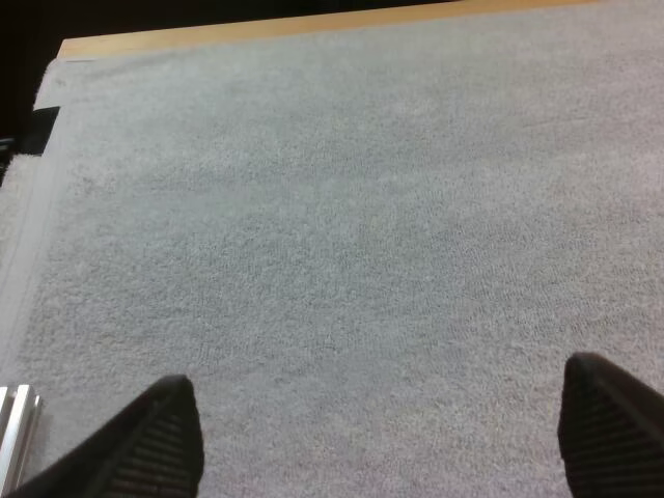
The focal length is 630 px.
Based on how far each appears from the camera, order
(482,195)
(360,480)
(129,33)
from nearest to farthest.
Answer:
(360,480)
(482,195)
(129,33)

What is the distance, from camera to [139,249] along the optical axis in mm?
426

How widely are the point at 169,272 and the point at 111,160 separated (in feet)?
0.439

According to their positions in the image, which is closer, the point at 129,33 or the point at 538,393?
the point at 538,393

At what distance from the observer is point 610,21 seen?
57.1 cm

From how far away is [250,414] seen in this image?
33.9cm

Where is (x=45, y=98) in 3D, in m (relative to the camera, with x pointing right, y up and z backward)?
(-0.262, 0.142, -0.556)

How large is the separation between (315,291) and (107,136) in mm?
240

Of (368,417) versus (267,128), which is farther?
(267,128)

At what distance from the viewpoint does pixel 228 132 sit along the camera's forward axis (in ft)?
1.654

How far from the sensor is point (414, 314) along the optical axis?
0.378 m

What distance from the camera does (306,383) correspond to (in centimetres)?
35.0

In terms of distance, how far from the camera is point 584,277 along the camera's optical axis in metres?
0.390

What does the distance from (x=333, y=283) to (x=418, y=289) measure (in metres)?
0.053

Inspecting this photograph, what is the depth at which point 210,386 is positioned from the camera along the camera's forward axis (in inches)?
13.88

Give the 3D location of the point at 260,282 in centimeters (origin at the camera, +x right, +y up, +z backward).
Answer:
(-5.4, -1.4, -40.1)

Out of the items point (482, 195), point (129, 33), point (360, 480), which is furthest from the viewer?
point (129, 33)

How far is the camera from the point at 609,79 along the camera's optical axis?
51.8cm

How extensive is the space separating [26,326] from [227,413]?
14.6 centimetres

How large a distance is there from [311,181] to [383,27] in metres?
0.212

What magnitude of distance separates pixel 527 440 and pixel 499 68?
1.093ft

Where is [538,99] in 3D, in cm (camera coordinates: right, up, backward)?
(15.4, 12.9, -50.7)

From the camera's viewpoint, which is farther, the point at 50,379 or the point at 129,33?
the point at 129,33
